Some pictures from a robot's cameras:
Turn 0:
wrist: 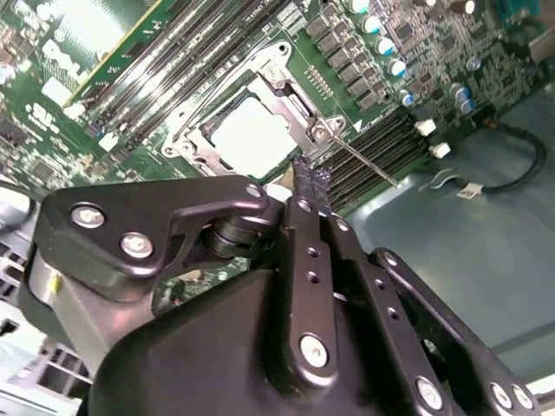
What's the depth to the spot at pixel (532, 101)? 20.7 centimetres
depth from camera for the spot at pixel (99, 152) 22.0 centimetres
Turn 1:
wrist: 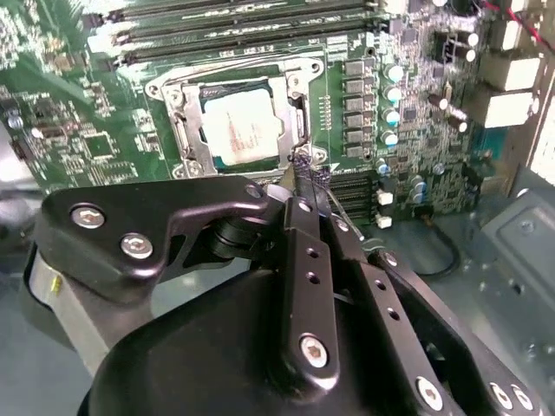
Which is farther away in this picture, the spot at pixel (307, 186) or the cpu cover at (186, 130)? the cpu cover at (186, 130)
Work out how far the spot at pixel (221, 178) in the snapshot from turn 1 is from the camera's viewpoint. 10.9 centimetres
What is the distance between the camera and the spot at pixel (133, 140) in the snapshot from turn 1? 21.6 centimetres
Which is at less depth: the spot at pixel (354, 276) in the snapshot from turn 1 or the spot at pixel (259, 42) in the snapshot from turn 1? the spot at pixel (354, 276) in the snapshot from turn 1
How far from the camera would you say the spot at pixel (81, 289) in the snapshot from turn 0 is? 6.7 centimetres
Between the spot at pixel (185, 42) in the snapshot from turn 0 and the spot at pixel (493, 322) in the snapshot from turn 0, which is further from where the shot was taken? the spot at pixel (185, 42) in the snapshot from turn 0
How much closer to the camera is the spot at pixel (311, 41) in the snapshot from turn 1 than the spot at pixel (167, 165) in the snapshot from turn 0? 3.9 centimetres
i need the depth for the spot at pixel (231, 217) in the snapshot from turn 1 10.7 centimetres
